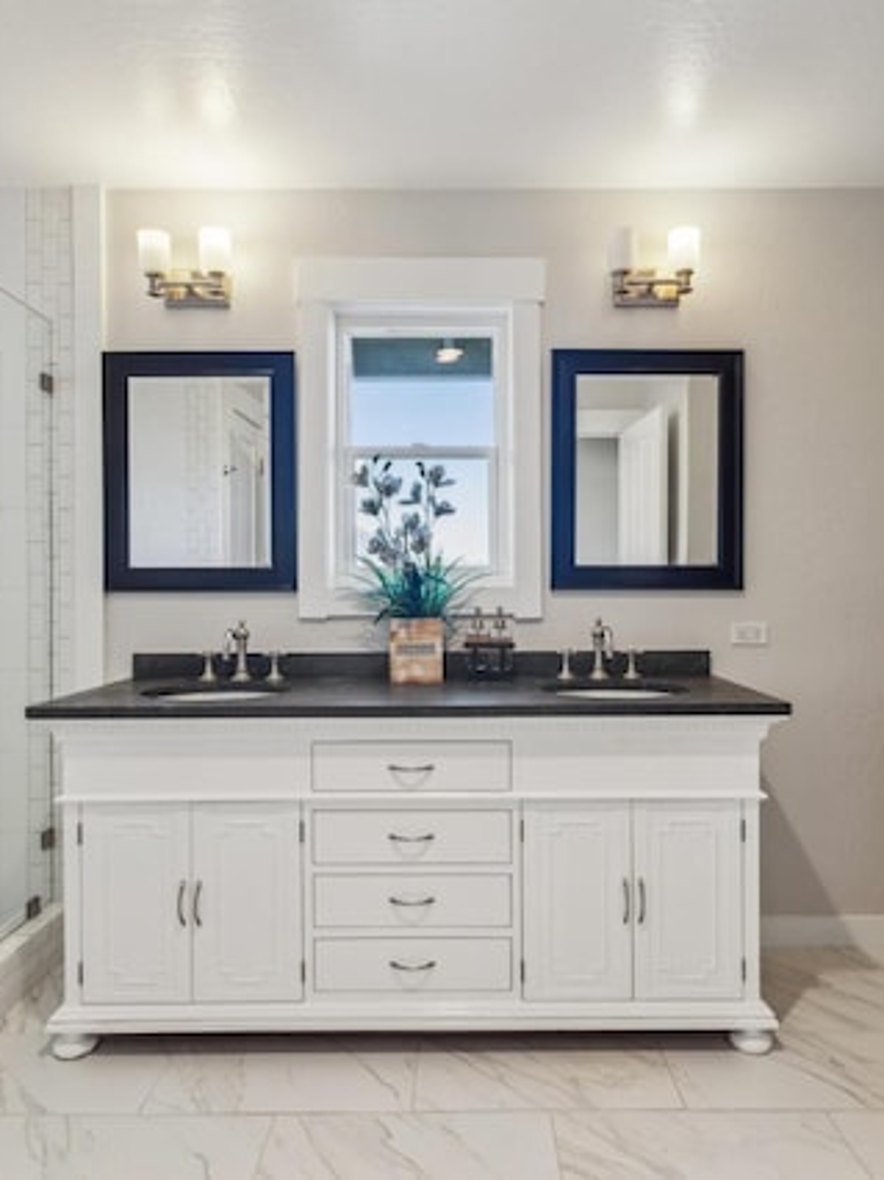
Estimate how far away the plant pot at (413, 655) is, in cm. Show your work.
Opposite edges: (416, 617), (416, 685)
Real size ~ 20.4 cm
Size in pixels = 685 - 617 = 68 px
Focal length ~ 880 px
Distance = focal length * real size / size in pixels = 880 * 20.4 / 68 = 264.0 cm
